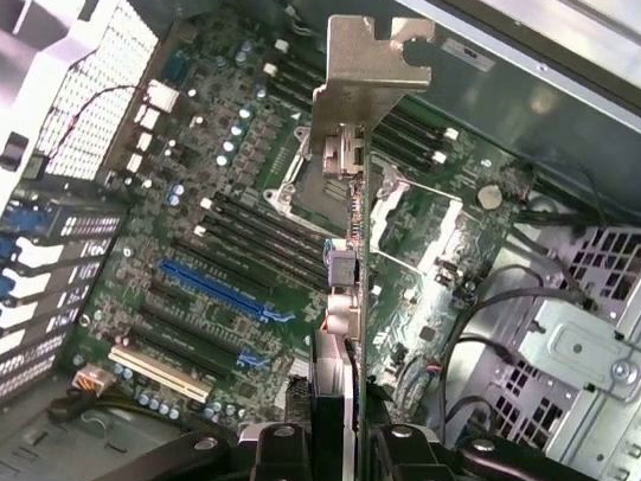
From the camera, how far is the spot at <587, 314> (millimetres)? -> 308 mm
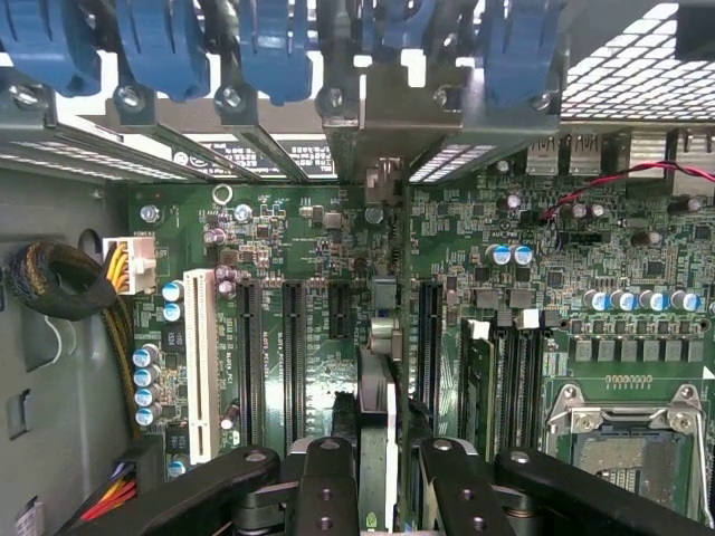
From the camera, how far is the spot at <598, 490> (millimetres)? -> 86 mm
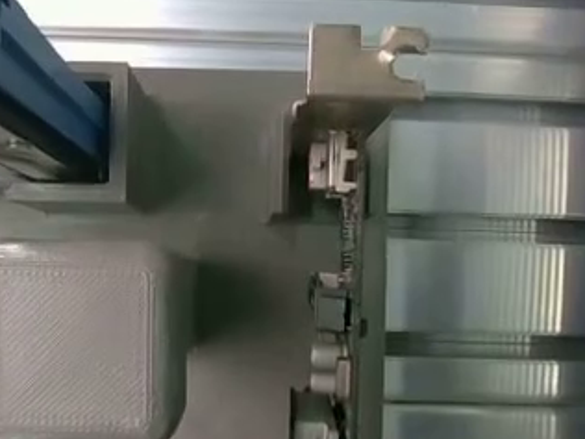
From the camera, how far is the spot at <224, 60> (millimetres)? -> 250 mm
